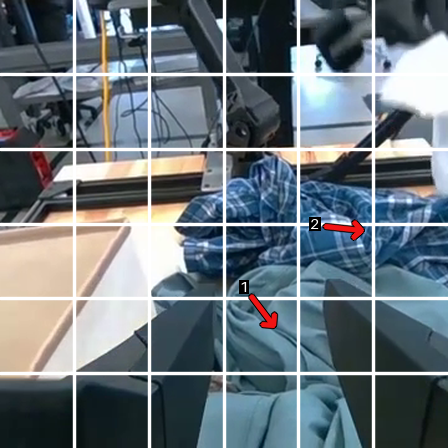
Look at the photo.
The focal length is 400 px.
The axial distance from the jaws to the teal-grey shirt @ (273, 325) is 21.6 cm.
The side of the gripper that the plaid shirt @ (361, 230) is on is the right.
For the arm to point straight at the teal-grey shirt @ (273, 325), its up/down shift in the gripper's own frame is 15.1 cm down.
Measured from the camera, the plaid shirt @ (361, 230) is 40.7 cm away.
